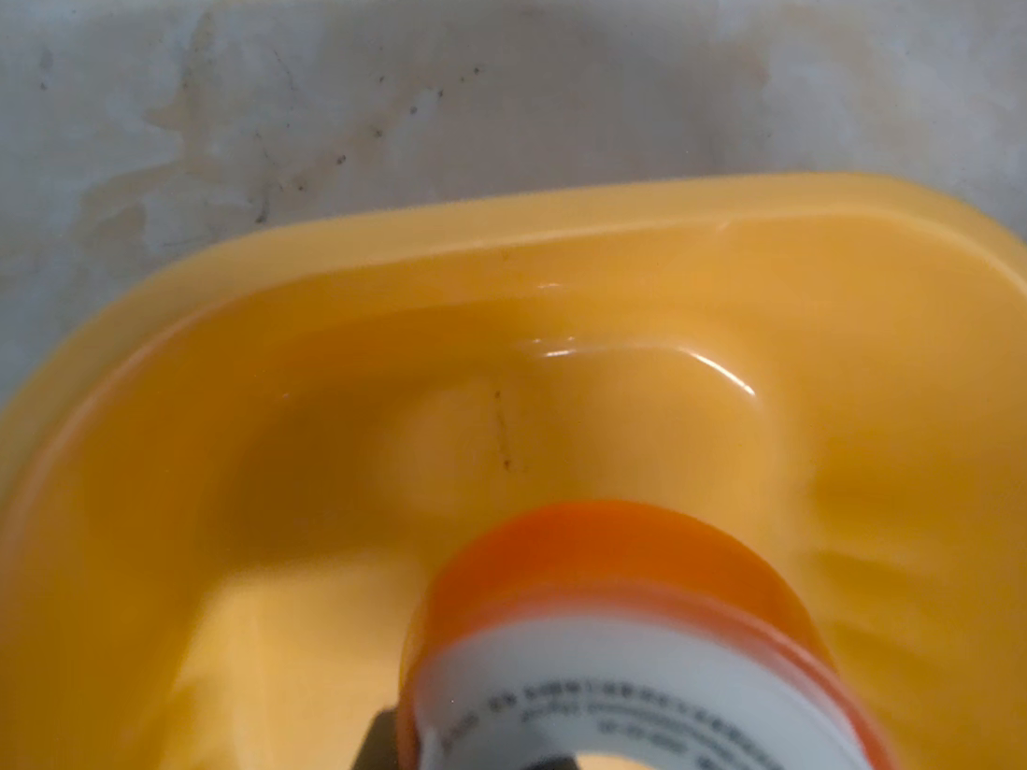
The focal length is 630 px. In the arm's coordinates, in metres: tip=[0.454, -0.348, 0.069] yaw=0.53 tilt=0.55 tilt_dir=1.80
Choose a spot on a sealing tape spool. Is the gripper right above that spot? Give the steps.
Sealing tape spool: at (672, 696)
Going straight down, the gripper lands at: (476, 740)
Offset right in the image: about 0.018 m
Offset up in the image: about 0.015 m
Image right, in the arm's axes = (cos(yaw), sin(yaw)) = (cos(0.53), sin(0.53)) = (0.863, 0.506)
Image up, in the arm's axes = (-sin(yaw), cos(yaw)) = (-0.506, 0.863)
Move = offset right * image right + offset up * image up = 0.018 * (0.863, 0.506) + 0.015 * (-0.506, 0.863) = (0.008, 0.022) m
Target = tip + move = (0.454, -0.348) + (0.008, 0.022) = (0.462, -0.326) m
Length of the move = sqrt(0.008^2 + 0.022^2) = 0.023 m
Lined up (within 0.02 m)? 0.023 >= 0.02, so no
